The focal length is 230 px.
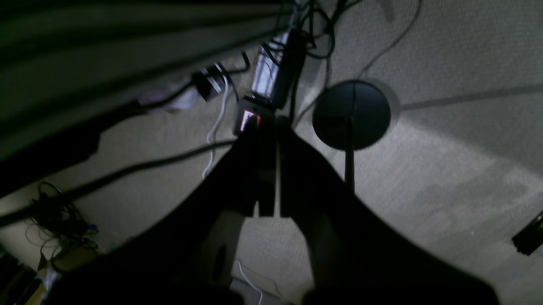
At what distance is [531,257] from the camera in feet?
2.424

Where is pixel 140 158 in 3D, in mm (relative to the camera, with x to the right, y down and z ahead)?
(-570, 23, 1003)

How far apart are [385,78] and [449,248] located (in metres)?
0.666

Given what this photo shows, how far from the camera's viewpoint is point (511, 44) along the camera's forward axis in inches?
18.63

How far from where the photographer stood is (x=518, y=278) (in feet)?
2.621

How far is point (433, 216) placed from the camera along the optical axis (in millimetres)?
756

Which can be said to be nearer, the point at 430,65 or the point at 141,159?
the point at 430,65

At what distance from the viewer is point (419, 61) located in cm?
53.5

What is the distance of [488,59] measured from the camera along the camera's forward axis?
0.498 m

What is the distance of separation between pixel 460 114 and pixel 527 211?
39.0 centimetres

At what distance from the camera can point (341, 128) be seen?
25.72 inches

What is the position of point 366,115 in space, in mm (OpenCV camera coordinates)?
(250, -100, 617)

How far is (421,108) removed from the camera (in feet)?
1.938

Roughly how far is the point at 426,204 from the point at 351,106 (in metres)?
0.420

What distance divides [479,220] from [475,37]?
558 millimetres

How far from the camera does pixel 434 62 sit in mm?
528

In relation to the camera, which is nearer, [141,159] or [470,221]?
[470,221]

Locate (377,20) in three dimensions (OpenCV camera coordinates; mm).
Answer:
(234, -295, 513)

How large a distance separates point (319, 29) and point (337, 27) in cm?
4.1

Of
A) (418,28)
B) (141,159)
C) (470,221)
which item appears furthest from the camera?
(141,159)

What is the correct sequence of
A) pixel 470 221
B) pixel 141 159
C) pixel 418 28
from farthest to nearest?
pixel 141 159 > pixel 470 221 > pixel 418 28

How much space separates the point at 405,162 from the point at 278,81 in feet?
1.445
